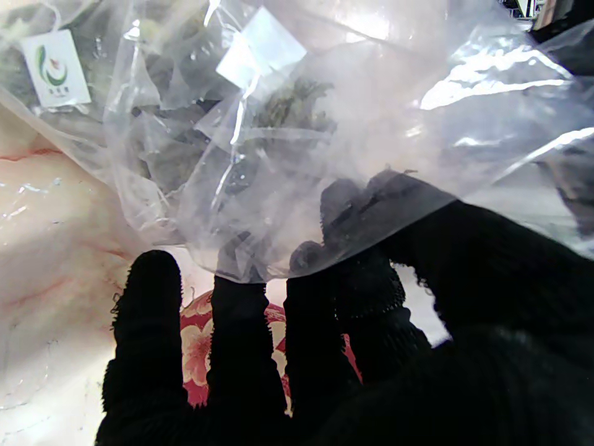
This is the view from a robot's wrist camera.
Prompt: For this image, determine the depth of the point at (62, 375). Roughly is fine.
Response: 19 cm

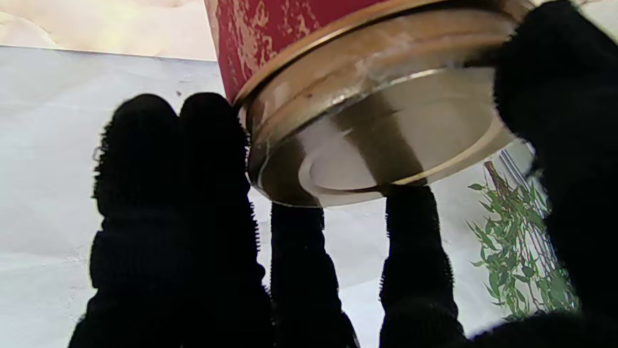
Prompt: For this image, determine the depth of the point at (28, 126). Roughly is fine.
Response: 28 cm

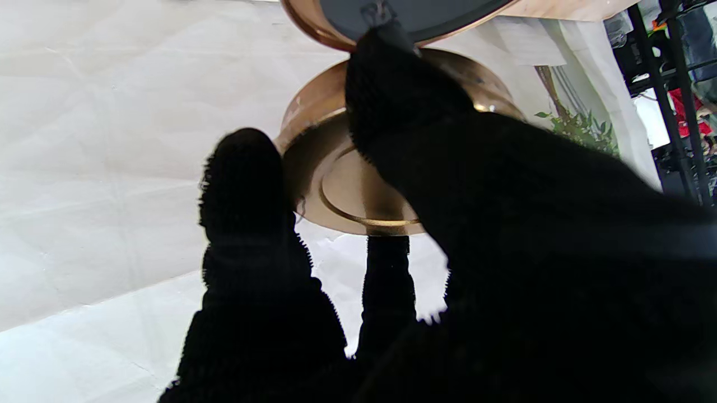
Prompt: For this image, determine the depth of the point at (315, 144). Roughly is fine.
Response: 10 cm

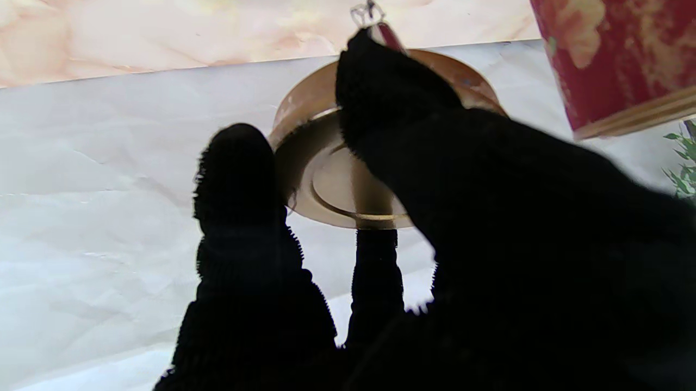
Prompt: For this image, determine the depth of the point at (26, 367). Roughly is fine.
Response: 20 cm

